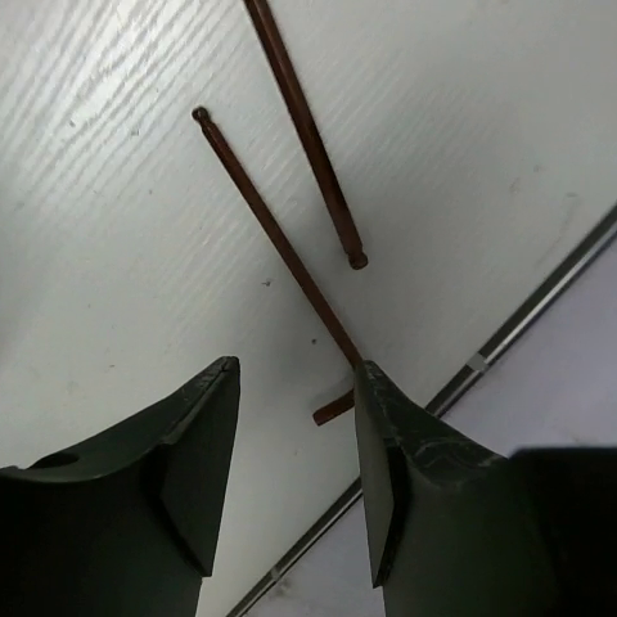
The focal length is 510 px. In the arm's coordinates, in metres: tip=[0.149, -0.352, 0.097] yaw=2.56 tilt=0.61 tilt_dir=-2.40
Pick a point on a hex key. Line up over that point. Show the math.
Hex key: at (270, 226)
Spot straight below the gripper: (273, 301)
Offset right in the image ~ 0.000 m
Offset up in the image ~ 0.033 m
Image right, in the arm's axes = (cos(yaw), sin(yaw)) = (cos(2.56), sin(2.56)) = (-0.836, 0.549)
Image up, in the arm's axes = (-sin(yaw), cos(yaw)) = (-0.549, -0.836)
Move = offset right * image right + offset up * image up = 0.000 * (-0.836, 0.549) + 0.033 * (-0.549, -0.836) = (-0.018, -0.028) m
Goal = tip + move = (0.149, -0.352) + (-0.018, -0.028) = (0.131, -0.380) m
Length of the move = sqrt((-0.018)**2 + (-0.028)**2) = 0.033 m
Lined up before the move (within 0.02 m)? 0.033 >= 0.02, so no
